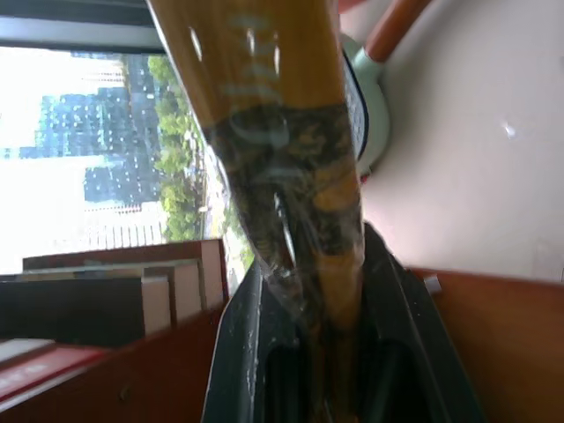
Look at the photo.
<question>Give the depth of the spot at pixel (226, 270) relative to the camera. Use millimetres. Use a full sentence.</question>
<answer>The spot at pixel (226, 270) is at a depth of 300 mm.</answer>
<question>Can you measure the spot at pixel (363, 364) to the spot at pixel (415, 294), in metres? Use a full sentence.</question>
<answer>The distance of the spot at pixel (363, 364) from the spot at pixel (415, 294) is about 0.016 m.</answer>
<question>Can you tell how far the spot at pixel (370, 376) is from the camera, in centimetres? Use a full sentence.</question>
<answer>From the viewpoint of this photo, the spot at pixel (370, 376) is 6.0 cm away.</answer>
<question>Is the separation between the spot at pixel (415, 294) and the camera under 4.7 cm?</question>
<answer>Nope</answer>
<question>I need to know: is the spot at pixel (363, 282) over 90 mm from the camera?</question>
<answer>Nope</answer>
